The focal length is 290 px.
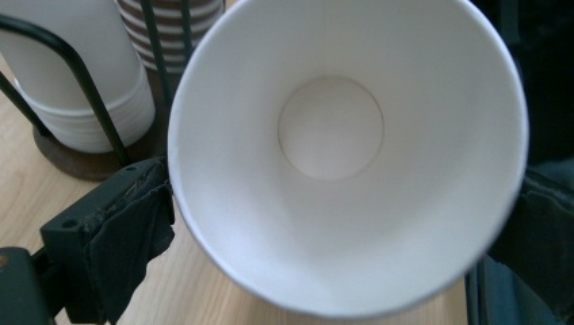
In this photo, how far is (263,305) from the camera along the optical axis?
0.657 feet

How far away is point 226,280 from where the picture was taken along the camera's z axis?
203mm

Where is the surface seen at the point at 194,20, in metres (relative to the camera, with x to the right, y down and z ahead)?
(-0.073, -0.111, 0.229)

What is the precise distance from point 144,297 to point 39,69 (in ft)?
0.479

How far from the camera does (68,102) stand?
0.174 m

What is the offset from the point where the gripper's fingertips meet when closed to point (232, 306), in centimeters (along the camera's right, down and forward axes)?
(-4.6, 8.9, 8.2)

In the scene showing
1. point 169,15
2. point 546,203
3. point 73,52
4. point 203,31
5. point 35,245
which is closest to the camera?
point 546,203

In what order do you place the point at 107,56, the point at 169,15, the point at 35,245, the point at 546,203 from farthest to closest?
the point at 169,15, the point at 35,245, the point at 107,56, the point at 546,203

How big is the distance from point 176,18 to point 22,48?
0.342 feet

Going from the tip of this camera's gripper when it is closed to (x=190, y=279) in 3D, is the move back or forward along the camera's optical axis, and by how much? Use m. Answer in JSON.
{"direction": "forward", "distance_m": 0.086}

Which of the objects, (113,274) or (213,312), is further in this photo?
(213,312)

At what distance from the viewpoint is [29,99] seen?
178 mm

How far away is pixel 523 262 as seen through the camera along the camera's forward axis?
2.67 inches

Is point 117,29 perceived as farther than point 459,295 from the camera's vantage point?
No

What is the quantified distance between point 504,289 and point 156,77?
330 mm

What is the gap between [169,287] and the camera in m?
0.194

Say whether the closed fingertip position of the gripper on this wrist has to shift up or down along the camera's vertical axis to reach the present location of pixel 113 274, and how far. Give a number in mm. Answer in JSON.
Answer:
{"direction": "down", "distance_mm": 17}

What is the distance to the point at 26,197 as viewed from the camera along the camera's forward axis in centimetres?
20.4

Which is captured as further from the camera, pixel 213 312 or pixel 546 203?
pixel 213 312

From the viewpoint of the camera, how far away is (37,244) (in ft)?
0.627

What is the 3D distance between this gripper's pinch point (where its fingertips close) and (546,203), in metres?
0.069

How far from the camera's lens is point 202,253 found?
0.209 metres

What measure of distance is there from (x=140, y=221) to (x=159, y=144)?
0.585 feet

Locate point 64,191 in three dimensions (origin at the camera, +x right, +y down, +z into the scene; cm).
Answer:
(-16.1, 2.1, 21.1)

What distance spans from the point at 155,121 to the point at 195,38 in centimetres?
7.6

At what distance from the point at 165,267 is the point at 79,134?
0.108m

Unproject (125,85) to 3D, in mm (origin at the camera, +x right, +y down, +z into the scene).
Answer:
(-106, -50, 191)
